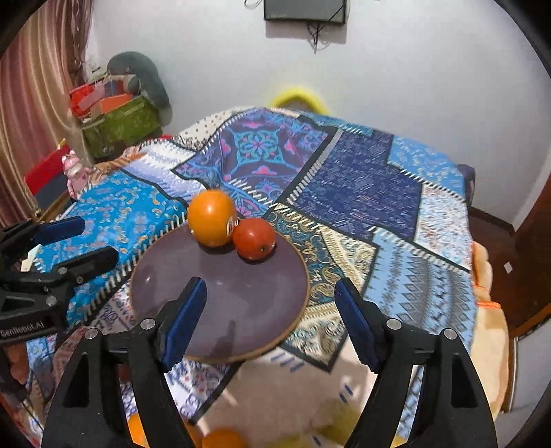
The tomato located at [253, 239] and the plate located at [240, 309] are 8 cm apart.
A gripper closing on the tomato located at [253, 239] needs an opening of about 5 cm.
Seen from the camera, the green bag located at [117, 127] lies at a depth of 95 cm.
